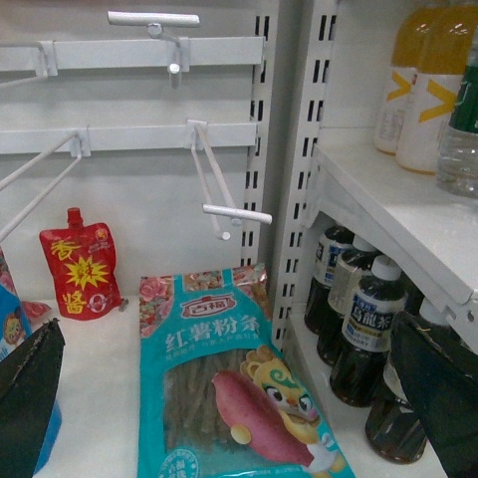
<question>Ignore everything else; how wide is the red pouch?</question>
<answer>about 9.3 cm</answer>
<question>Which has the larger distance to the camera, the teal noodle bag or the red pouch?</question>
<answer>the red pouch</answer>
